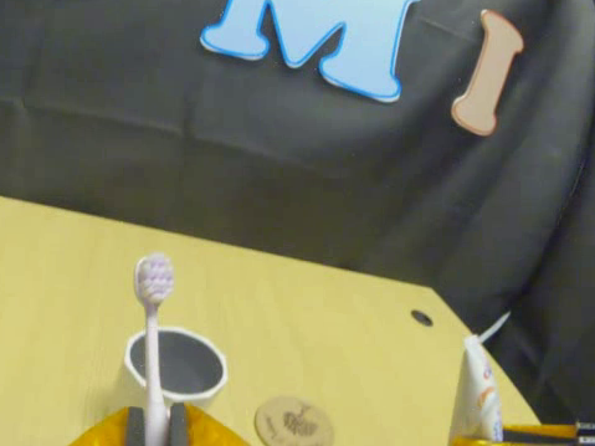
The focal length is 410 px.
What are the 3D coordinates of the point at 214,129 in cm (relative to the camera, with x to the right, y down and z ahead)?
(-14.2, -19.2, 69.4)

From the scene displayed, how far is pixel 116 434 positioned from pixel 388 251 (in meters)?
0.839

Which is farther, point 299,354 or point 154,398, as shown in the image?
point 299,354

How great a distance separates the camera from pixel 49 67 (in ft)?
1.807

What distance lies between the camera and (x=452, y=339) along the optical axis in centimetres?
79.1

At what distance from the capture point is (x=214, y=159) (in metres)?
0.718

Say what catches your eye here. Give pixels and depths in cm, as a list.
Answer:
- toothbrush (154, 337): 15.0 cm

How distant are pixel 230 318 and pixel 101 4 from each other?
0.633 m

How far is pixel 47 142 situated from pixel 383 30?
0.693 m

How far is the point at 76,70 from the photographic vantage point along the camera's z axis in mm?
569

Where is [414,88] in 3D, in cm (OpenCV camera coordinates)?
(26.2, -30.3, 75.8)

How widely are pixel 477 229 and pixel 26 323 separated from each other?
813 millimetres

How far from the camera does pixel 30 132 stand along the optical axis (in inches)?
23.08

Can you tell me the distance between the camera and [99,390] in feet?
1.076

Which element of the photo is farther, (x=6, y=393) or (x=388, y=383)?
(x=388, y=383)

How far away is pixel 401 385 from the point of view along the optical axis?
565mm

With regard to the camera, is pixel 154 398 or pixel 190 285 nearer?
pixel 154 398

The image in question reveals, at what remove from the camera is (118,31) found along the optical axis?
567mm
